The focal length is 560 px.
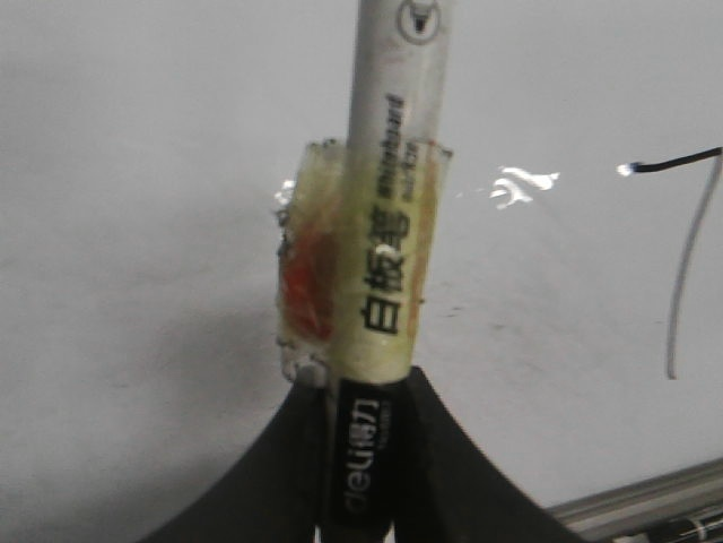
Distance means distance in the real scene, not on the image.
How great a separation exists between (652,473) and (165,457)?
0.204 meters

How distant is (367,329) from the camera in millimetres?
84

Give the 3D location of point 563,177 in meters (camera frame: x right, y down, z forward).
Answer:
(0.077, -0.027, 0.214)

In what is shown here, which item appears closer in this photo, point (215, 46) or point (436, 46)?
point (436, 46)

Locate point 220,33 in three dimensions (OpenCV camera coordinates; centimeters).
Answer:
(-4.3, -6.6, 17.2)

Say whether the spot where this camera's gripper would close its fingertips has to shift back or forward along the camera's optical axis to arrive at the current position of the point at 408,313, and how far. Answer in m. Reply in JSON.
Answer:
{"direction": "back", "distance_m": 0.031}

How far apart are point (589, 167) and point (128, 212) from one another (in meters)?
0.166

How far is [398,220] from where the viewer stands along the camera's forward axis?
0.263 ft

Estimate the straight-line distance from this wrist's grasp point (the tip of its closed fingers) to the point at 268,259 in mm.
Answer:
80

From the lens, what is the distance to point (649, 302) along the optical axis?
0.233 meters

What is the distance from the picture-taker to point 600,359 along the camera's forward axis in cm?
23.0

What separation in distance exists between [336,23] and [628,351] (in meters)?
0.174

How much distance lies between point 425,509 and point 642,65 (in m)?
0.205

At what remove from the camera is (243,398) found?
0.188 metres

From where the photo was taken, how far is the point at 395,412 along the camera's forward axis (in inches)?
3.49

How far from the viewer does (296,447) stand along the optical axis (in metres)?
0.081

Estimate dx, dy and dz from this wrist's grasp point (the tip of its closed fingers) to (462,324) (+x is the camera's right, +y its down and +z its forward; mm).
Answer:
(38, -5, 93)

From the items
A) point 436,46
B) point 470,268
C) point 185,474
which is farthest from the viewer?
point 470,268

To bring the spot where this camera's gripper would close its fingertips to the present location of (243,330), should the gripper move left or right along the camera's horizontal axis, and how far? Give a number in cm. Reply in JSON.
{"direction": "left", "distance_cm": 3.9}

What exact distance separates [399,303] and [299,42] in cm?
12.4

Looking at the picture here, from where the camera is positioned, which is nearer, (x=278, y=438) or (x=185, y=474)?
(x=278, y=438)

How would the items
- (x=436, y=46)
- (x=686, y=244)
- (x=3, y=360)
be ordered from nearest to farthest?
(x=436, y=46) → (x=3, y=360) → (x=686, y=244)

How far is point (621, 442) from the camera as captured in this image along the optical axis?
239 millimetres

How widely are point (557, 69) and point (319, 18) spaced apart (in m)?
0.091

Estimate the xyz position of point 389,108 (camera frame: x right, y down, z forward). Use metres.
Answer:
(0.004, -0.020, 0.080)

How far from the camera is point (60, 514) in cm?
17.6

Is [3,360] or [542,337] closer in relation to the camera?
[3,360]
